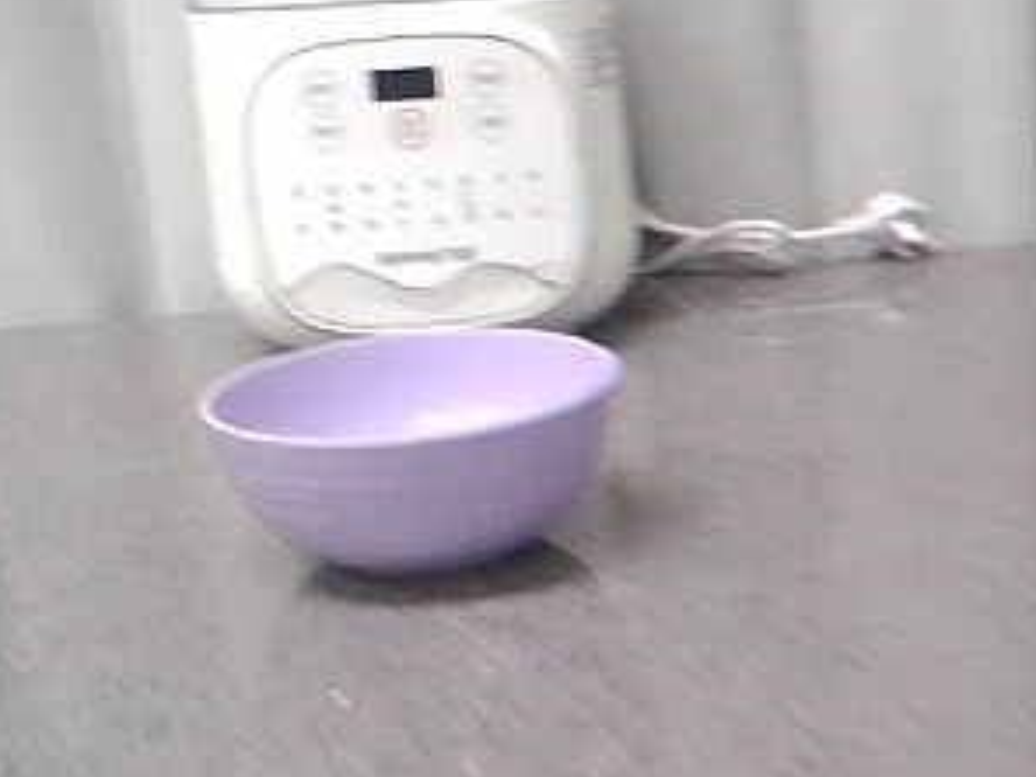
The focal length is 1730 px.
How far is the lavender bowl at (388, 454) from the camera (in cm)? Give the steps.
True span ≈ 11.4 cm
Endpoints: (230, 469), (599, 435)
Span in the image = √((599 − 230)² + (469 − 435)²) = 371 px
Distance = focal length × true span / span in the image = 1730 × 11.4 / 371 = 53.2 cm
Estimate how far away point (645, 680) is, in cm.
47.1
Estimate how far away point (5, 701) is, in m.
0.487
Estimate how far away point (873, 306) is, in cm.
88.3
